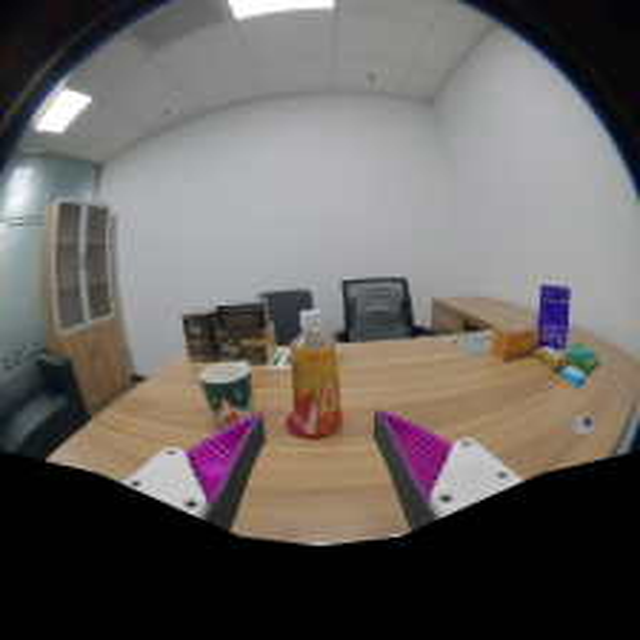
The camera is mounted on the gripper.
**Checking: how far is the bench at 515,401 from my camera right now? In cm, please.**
Around 34.5 cm

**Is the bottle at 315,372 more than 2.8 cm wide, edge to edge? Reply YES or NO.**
YES

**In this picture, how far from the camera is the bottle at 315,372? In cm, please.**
Around 33.4 cm

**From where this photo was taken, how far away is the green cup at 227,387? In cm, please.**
Around 34.9 cm

